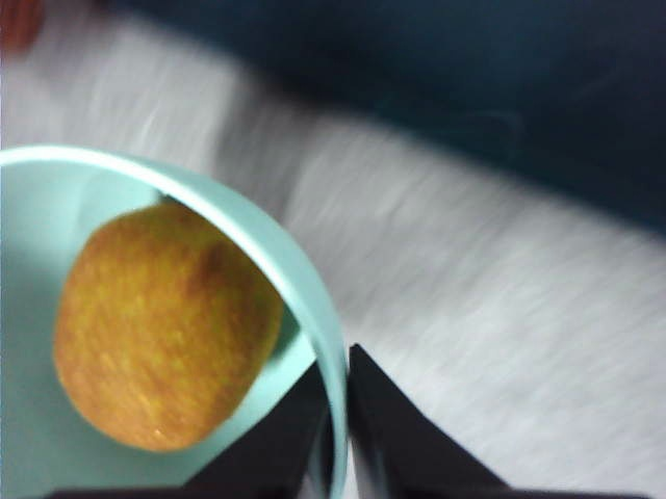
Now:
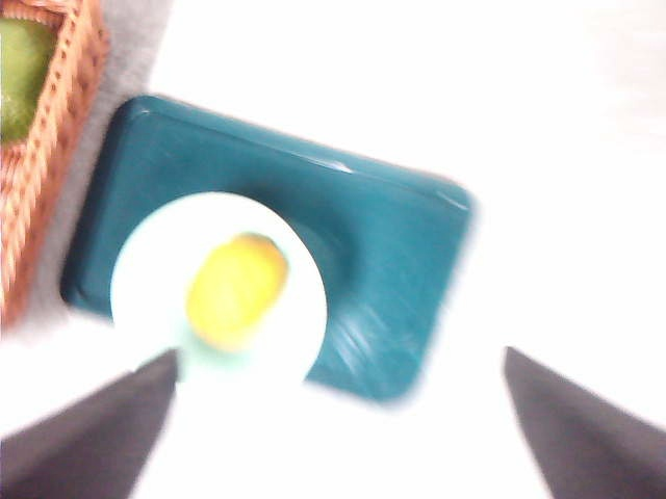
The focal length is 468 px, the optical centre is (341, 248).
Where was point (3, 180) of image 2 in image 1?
out of view
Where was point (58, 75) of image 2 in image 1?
out of view
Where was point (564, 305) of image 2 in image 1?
out of view
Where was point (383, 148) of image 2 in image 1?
out of view
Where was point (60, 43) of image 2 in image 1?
out of view
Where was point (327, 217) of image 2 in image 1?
out of view
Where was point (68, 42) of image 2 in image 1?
out of view
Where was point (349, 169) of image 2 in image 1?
out of view
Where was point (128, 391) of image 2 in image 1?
on the gripper
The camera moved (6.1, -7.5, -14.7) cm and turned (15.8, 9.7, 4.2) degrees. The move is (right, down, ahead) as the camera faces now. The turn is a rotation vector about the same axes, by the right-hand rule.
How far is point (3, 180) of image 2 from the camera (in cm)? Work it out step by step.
Match in image 1: out of view, so can't triangulate
Depth ≈ 32.8 cm
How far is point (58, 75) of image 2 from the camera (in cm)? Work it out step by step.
Match in image 1: out of view, so can't triangulate
Depth ≈ 27.5 cm
